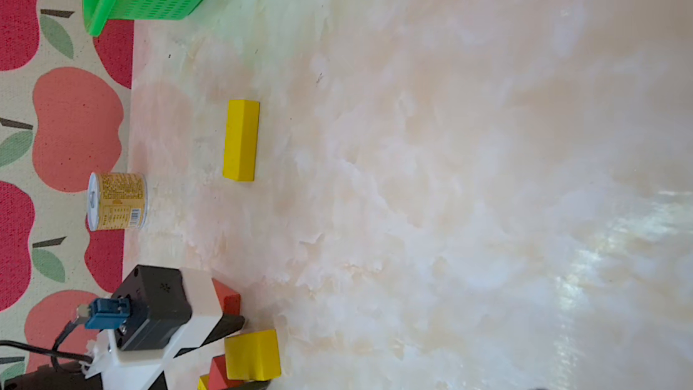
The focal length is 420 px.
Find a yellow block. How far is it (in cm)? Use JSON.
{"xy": [245, 109], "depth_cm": 33.5}
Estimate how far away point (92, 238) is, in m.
0.74
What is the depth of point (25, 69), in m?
0.66
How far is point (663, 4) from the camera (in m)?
0.13
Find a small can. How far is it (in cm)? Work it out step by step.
Position in the image: (116, 189)
Edge pixels: (116, 173), (116, 229)
Size in pixels = 229 - 173 = 56 px
Real size: about 7.3 cm
Depth = focal length * real size / size in pixels = 420 * 7.3 / 56 = 54.8 cm
